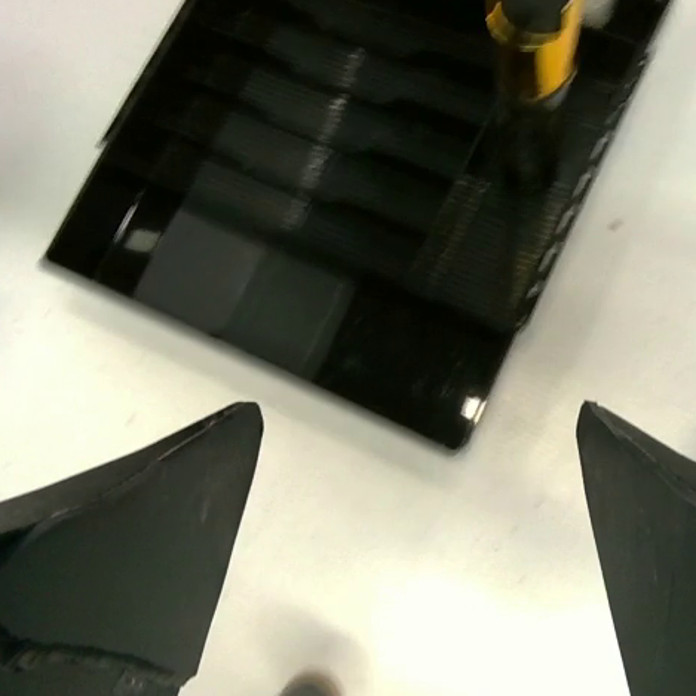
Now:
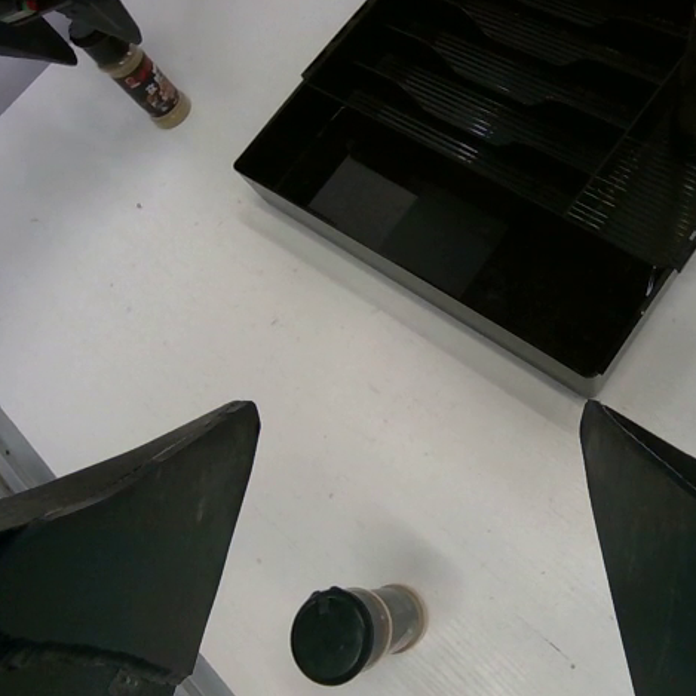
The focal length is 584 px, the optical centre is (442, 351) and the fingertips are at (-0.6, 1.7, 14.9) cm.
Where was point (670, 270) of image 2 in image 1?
[514, 331]
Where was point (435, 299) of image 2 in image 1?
[292, 378]
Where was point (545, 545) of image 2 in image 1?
[443, 605]
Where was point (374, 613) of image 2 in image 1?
out of view
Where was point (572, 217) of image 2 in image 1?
[412, 283]
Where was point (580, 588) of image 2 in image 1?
[484, 640]
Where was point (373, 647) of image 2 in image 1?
out of view
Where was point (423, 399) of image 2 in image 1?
[300, 481]
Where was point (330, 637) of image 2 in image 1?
out of view
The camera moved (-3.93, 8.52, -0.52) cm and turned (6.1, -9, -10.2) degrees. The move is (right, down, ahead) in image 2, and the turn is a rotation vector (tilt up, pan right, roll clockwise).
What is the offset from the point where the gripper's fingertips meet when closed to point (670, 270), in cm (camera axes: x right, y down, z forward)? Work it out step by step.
Match in image 1: (514, 331)
Lens distortion: small
With the camera's turn undone = (514, 331) rotated by (-6.1, 9, 10.2) degrees = (607, 415)
Disparity in y = 415 - 270 = 145 px
Pixels from centre = 415 - 351 = 64 px
Depth = (focal length * move down - pixels from centre * move ahead) / disparity = (584 * 8.52 - 64 * (-0.52)) / 145 = (4975.68 - (-33.28)) / 145 = 5008.96 / 145 = 34.5 cm
Right of the camera = (x - centre x) * depth / focal length = (670 - 442) * 34.5 / 584 = 13.5 cm
Down from the camera = (y - centre y) * depth / focal length = (270 - 351) * 34.5 / 584 = -4.8 cm
From the fingertips = (right, down, depth) - fingertips = (13.5, -4.8, 34.5) - (-0.6, 1.7, 14.9) = (14.1, -6.5, 19.6) cm
Between the fingers? no
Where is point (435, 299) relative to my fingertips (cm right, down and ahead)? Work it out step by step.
Match in image 1: (292, 378)
Lens distortion: small
With the camera's turn undone = (292, 378) rotated by (-6.1, 9, 10.2) degrees = (378, 420)
Disparity in y = 420 - 299 = 121 px
Pixels from centre = 420 - 351 = 69 px
Depth = (focal length * move down - pixels from centre * move ahead) / disparity = (584 * 8.52 - 69 * (-0.52)) / 121 = (4975.68 - (-35.88)) / 121 = 5011.56 / 121 = 41.4 cm
Right of the camera = (x - centre x) * depth / focal length = (435 - 442) * 41.4 / 584 = -0.5 cm
Down from the camera = (y - centre y) * depth / focal length = (299 - 351) * 41.4 / 584 = -3.7 cm
From the fingertips = (right, down, depth) - fingertips = (-0.5, -3.7, 41.4) - (-0.6, 1.7, 14.9) = (0.1, -5.4, 26.5) cm
Between the fingers? no
